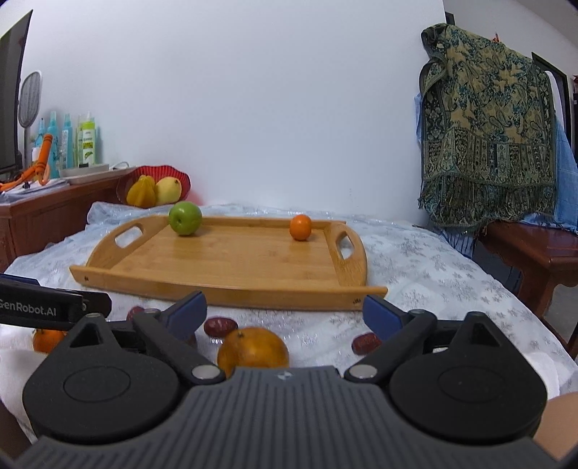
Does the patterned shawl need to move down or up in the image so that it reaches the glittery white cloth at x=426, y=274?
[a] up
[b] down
[b] down
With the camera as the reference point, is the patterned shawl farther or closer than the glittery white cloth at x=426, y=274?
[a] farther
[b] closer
[a] farther
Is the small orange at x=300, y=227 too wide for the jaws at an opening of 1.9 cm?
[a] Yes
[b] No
[a] Yes
